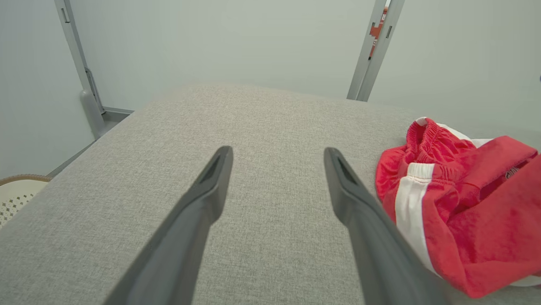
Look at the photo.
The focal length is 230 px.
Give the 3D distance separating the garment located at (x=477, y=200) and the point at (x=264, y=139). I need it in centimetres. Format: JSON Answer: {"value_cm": 25.0}
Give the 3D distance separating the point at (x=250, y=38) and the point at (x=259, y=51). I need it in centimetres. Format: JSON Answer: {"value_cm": 4.9}
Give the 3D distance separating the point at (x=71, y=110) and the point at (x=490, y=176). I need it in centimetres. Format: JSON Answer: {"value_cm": 90.3}
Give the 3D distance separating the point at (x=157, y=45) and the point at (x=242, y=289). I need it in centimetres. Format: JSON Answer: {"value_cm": 82.7}
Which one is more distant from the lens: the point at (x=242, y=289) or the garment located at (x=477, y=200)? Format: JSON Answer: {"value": "garment located at (x=477, y=200)"}
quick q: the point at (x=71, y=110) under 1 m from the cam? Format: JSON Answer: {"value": true}
